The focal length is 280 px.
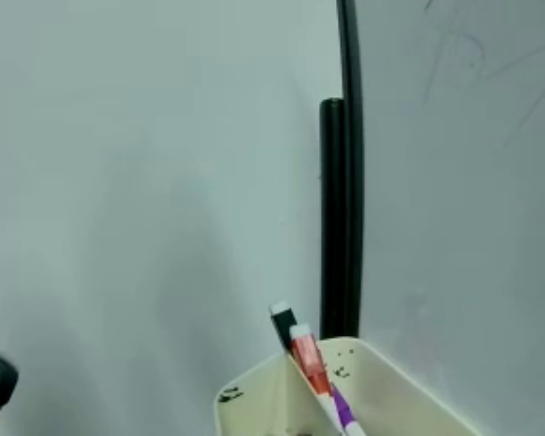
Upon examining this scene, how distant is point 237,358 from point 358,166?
582mm

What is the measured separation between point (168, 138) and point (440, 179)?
1.901ft

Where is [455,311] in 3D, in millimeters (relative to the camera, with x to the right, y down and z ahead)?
(78, 36, 103)

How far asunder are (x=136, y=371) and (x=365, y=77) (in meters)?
0.68

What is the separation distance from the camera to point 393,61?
0.15 m

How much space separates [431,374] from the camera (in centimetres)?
11.0

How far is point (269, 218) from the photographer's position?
2.124ft

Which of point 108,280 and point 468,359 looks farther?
point 108,280

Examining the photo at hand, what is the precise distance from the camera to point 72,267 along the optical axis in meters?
0.53

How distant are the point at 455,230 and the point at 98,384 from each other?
0.74 m

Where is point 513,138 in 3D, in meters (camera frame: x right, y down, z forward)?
(0.082, -0.032, 0.083)

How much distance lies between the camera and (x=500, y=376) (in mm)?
76

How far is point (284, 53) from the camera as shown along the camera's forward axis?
2.198 feet

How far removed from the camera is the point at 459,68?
0.10 m

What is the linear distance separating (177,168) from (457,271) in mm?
579

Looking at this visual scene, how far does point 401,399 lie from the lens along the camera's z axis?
0.407 ft

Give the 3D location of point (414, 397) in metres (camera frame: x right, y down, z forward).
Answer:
(0.073, 0.087, 0.115)

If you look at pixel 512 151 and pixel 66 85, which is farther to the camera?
pixel 66 85

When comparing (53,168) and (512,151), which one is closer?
(512,151)

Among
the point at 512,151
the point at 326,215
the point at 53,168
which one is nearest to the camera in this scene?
the point at 512,151

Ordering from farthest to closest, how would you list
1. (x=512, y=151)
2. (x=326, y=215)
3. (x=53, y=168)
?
(x=53, y=168) > (x=326, y=215) > (x=512, y=151)

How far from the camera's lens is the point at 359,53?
0.18 metres

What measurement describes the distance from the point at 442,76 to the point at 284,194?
0.55 meters
